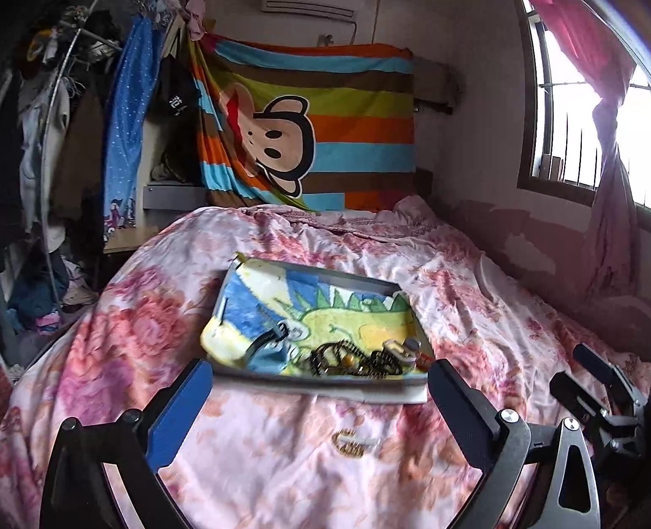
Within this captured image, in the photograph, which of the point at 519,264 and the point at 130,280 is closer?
the point at 130,280

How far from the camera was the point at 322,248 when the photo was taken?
948 mm

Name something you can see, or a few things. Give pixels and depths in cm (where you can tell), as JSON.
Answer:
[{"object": "shallow grey tray", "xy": [369, 282], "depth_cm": 54.8}, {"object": "gold brooch", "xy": [353, 443], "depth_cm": 26.1}, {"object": "striped monkey blanket", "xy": [325, 120], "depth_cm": 150.2}, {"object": "window", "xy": [578, 120]}, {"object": "black hair clip", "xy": [268, 337], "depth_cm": 30.6}, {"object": "pink floral bedcover", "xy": [472, 289], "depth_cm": 85.0}]

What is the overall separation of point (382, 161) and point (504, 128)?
87.7 centimetres

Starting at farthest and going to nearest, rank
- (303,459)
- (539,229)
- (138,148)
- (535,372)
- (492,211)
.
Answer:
1. (492,211)
2. (539,229)
3. (138,148)
4. (535,372)
5. (303,459)

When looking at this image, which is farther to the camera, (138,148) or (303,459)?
(138,148)

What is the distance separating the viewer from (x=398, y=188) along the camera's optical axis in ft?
5.645

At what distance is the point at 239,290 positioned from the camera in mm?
437

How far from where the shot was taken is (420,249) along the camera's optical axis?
1251 millimetres

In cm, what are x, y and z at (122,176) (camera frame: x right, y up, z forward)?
(-83.1, 38.7, 78.9)

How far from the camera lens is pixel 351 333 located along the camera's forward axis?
0.435 m

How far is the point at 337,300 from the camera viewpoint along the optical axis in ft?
1.648

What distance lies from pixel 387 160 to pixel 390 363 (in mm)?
1611

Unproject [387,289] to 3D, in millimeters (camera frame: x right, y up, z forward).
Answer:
(136, -52, 552)

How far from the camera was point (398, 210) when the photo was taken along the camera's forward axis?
1627 mm

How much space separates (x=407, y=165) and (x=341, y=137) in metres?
0.500

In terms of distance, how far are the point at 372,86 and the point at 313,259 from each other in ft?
4.736

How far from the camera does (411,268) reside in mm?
945
